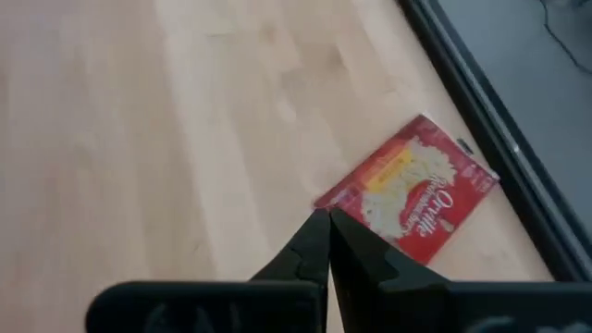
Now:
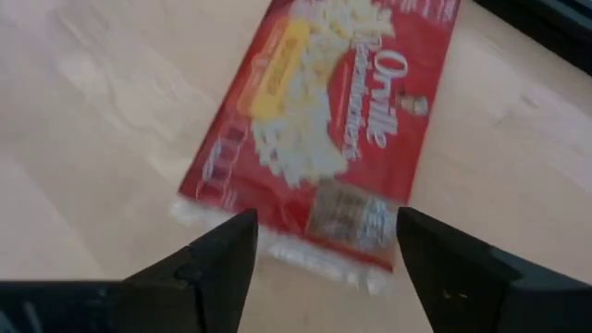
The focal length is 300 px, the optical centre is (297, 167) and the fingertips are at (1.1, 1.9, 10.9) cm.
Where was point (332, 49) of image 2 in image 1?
[418, 175]
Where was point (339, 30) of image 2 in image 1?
[426, 168]
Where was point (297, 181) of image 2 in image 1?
[375, 230]
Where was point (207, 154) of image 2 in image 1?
[337, 193]
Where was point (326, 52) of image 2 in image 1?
[415, 175]
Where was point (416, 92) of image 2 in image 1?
[450, 220]
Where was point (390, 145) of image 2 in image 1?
[426, 238]
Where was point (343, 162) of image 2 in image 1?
[400, 233]
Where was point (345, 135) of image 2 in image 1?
[407, 221]
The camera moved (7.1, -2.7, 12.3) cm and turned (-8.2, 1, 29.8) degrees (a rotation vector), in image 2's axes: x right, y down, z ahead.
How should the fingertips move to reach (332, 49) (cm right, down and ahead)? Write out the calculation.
In image 1: (418, 175)
Lens distortion: small
Without the rotation = (418, 175) rotated by (8.2, -1, -29.8) degrees = (391, 73)
Disparity in x = 391 - 332 = 59 px
Pixels from centre = 391 - 297 = 94 px
Depth = (focal length * move right - pixels from centre * move ahead) / disparity = (300 * 7.1 - 94 * 12.3) / 59 = (2130 - 1156.2) / 59 = 973.8 / 59 = 16.5 cm
Right of the camera = (x - centre x) * depth / focal length = (332 - 297) * 16.5 / 300 = 1.9 cm
Down from the camera = (y - centre y) * depth / focal length = (49 - 167) * 16.5 / 300 = -6.5 cm
From the fingertips = (right, down, depth) - fingertips = (1.9, -6.5, 16.5) - (1.1, 1.9, 10.9) = (0.8, -8.4, 5.6) cm
Between the fingers? no
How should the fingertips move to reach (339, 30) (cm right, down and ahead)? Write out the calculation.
In image 1: (426, 168)
Lens distortion: small
Without the rotation = (426, 168) rotated by (8.2, -1, -29.8) degrees = (395, 62)
Disparity in x = 395 - 339 = 56 px
Pixels from centre = 395 - 297 = 98 px
Depth = (focal length * move right - pixels from centre * move ahead) / disparity = (300 * 7.1 - 98 * 12.3) / 56 = (2130 - 1205.4) / 56 = 924.6 / 56 = 16.5 cm
Right of the camera = (x - centre x) * depth / focal length = (339 - 297) * 16.5 / 300 = 2.3 cm
Down from the camera = (y - centre y) * depth / focal length = (30 - 167) * 16.5 / 300 = -7.5 cm
From the fingertips = (right, down, depth) - fingertips = (2.3, -7.5, 16.5) - (1.1, 1.9, 10.9) = (1.2, -9.4, 5.6) cm
Between the fingers? no
